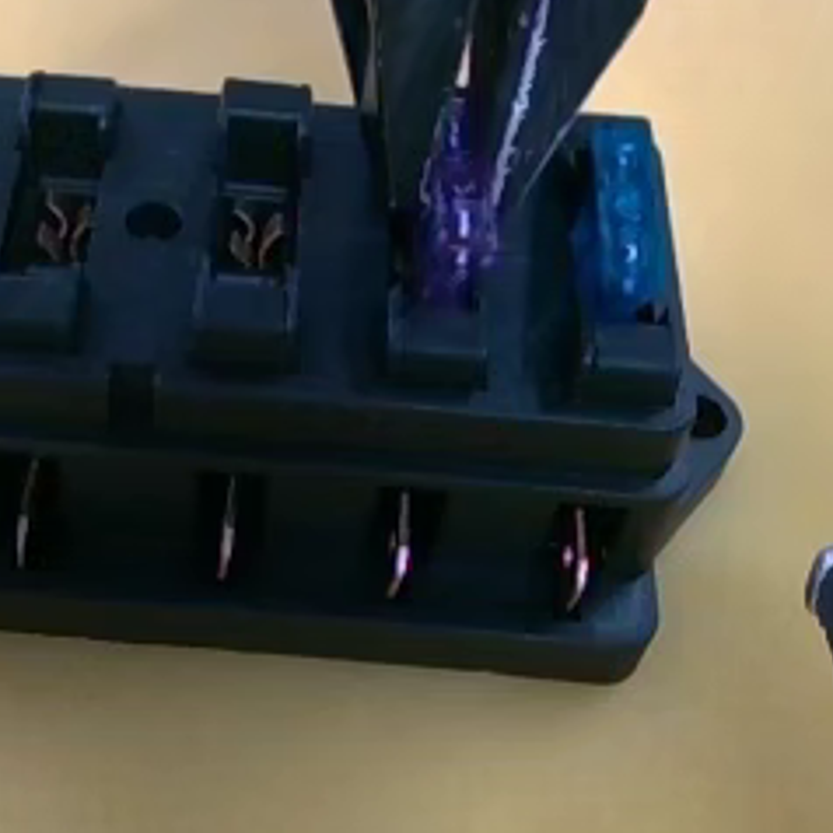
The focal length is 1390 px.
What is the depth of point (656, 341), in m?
0.110
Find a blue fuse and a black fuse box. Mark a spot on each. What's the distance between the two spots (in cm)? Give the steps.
Blue fuse: pixel (617, 239), depth ≈ 11.5 cm
Black fuse box: pixel (71, 344), depth ≈ 11.4 cm
Difference in the image plane ≈ 4.6 cm
Depth difference = 11.5 - 11.4 = 0.1 cm
Distance = √(difference in the image plane² + depth difference²) = √(4.6² + 0.1²) = 4.6 cm
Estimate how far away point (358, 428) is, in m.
0.115
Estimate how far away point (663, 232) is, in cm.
11.6
